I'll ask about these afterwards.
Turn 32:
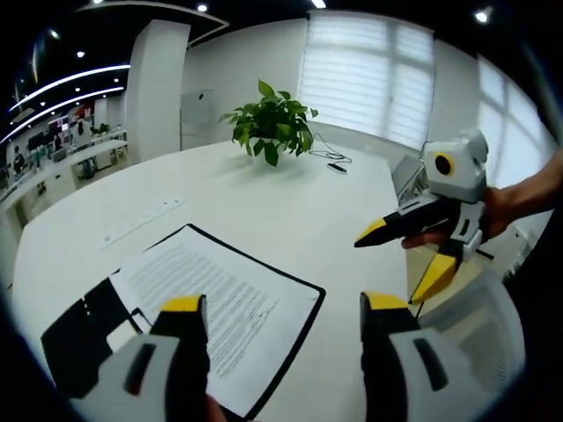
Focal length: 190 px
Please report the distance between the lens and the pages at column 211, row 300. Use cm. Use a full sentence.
The distance between the camera and the pages at column 211, row 300 comes out to 23 cm.

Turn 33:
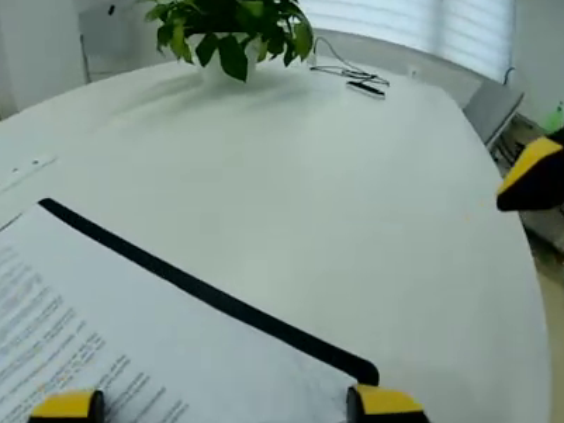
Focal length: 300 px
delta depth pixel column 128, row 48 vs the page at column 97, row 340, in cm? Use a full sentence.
Relative to the page at column 97, row 340, pixel column 128, row 48 is further back by 226 cm.

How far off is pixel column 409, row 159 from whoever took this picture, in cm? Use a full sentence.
In camera coordinates, pixel column 409, row 159 has a depth of 37 cm.

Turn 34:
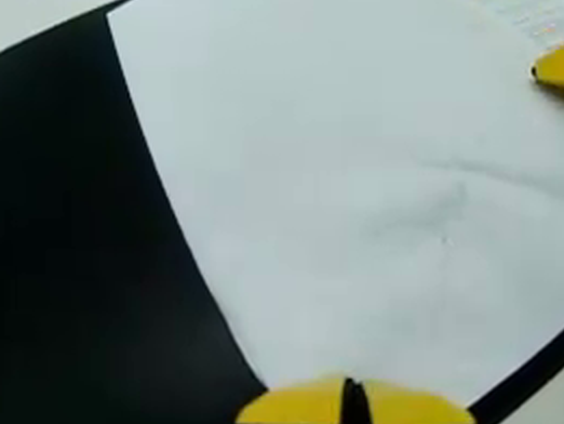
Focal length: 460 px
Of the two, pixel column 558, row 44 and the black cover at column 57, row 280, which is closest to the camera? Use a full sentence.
From the camera's viewpoint, the closer of pixel column 558, row 44 and the black cover at column 57, row 280 is the black cover at column 57, row 280.

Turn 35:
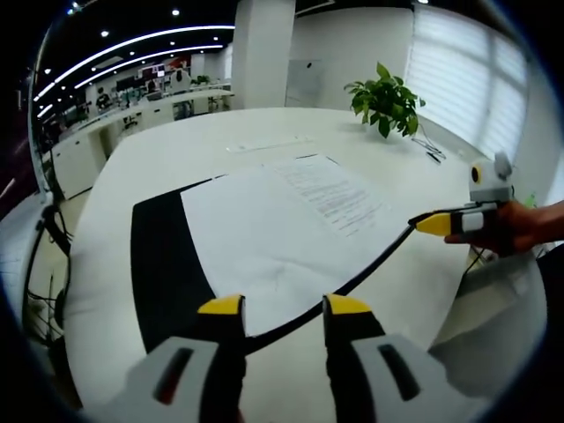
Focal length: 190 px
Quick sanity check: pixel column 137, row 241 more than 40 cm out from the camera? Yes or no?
No

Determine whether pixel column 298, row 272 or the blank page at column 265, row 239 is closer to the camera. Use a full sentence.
Looking at pixel column 298, row 272 and the blank page at column 265, row 239, the camera sits closer to pixel column 298, row 272.

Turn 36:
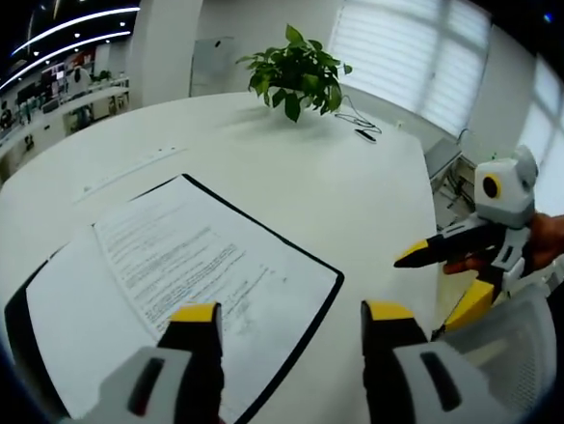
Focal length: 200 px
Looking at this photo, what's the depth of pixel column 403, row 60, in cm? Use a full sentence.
Along the camera's viewing axis, pixel column 403, row 60 is 138 cm out.

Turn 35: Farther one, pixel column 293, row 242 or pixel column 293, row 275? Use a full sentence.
Of pixel column 293, row 242 and pixel column 293, row 275, the one sitting further away is pixel column 293, row 242.

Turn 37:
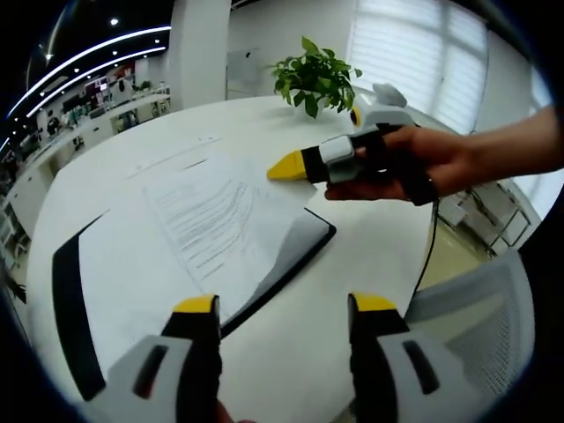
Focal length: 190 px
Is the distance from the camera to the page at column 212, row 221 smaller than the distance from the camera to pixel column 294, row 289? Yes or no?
No

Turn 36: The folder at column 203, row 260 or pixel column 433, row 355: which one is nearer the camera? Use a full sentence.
Of pixel column 433, row 355 and the folder at column 203, row 260, the one nearer the lens is pixel column 433, row 355.

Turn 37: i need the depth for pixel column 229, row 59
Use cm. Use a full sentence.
The camera depth at pixel column 229, row 59 is 249 cm.

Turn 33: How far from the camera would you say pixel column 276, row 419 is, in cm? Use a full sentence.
The distance between the camera and pixel column 276, row 419 comes out to 10 cm.

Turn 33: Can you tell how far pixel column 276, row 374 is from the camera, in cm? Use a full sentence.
The estimated depth of pixel column 276, row 374 from the camera is 12 cm.

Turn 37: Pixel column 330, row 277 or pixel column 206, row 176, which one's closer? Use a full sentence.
Looking at pixel column 206, row 176 and pixel column 330, row 277, what sits nearer the lens is pixel column 330, row 277.

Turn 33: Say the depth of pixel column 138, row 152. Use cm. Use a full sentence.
The distance between the camera and pixel column 138, row 152 comes out to 32 cm.

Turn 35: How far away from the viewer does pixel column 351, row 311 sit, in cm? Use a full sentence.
The distance from the camera to pixel column 351, row 311 is 8 cm.

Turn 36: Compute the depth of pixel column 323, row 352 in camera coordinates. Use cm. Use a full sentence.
From where the picture was taken, pixel column 323, row 352 is about 16 cm away.

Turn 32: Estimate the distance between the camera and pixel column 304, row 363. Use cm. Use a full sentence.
From the lens, pixel column 304, row 363 is about 17 cm away.

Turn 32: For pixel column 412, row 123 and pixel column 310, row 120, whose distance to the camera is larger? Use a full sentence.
As for pixel column 412, row 123 and pixel column 310, row 120, the farther away is pixel column 310, row 120.

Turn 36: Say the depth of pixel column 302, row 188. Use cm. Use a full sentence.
Relative to the camera, pixel column 302, row 188 sits at a depth of 38 cm.

